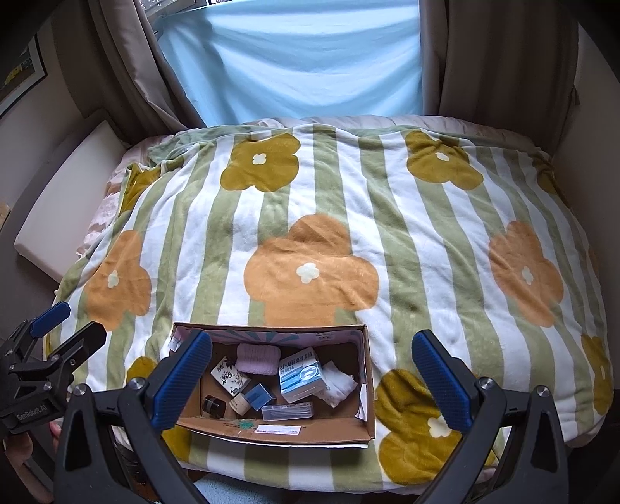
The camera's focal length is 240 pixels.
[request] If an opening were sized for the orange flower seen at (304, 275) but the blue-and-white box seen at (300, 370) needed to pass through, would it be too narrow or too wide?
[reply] too wide
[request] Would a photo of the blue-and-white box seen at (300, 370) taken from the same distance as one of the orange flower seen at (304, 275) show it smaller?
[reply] yes
